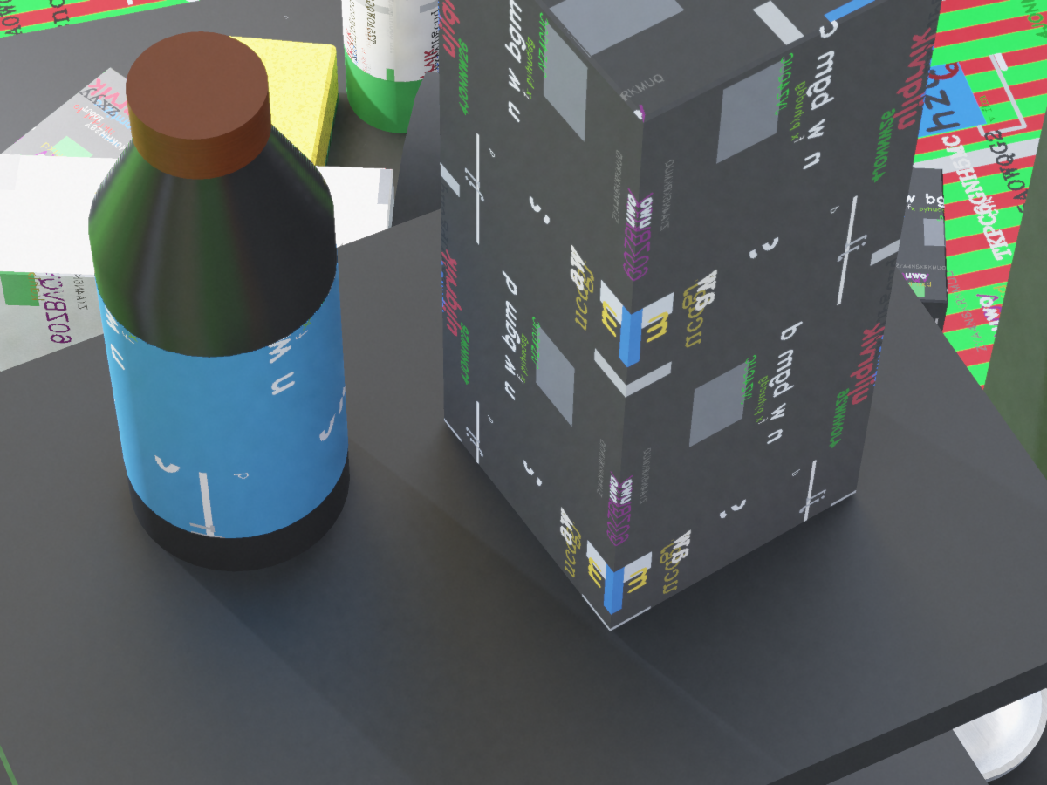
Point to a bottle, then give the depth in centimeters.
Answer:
(221, 313), 68.2 centimeters

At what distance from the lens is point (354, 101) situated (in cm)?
161.4

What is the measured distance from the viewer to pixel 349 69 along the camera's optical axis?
1599mm

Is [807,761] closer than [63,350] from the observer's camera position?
Yes

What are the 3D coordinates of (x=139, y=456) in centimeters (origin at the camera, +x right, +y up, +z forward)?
(-9.0, -1.5, 74.2)

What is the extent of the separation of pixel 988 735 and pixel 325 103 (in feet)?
1.502

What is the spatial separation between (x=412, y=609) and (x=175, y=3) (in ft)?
6.070

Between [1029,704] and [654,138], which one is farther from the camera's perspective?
[1029,704]

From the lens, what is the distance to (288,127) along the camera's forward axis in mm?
1561

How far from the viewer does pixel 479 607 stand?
2.496ft

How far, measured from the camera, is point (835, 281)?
695 millimetres

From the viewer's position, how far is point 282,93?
157.4 cm

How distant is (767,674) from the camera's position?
751mm

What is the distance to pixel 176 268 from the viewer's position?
0.678 m

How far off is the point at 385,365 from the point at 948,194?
5.553 ft

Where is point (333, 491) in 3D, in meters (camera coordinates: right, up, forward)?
(-0.046, -0.024, 0.764)

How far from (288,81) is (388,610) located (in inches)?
33.44

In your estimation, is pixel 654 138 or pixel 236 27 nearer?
pixel 654 138
